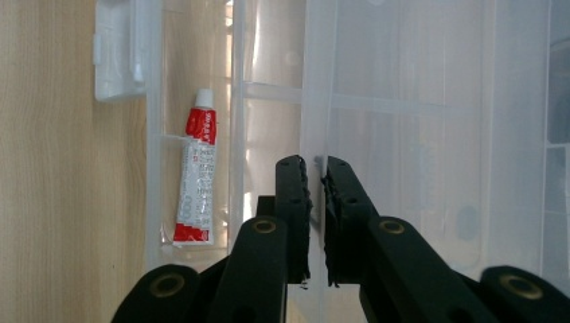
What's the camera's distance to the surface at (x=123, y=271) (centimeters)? 23.7 cm
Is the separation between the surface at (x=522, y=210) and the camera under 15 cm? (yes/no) No
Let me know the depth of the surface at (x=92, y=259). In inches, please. 9.0 in
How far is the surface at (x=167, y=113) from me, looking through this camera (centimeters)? 25.2 cm
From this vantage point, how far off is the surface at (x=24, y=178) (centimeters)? 21.5 cm
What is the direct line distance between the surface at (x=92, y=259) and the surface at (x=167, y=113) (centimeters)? 13.1 cm
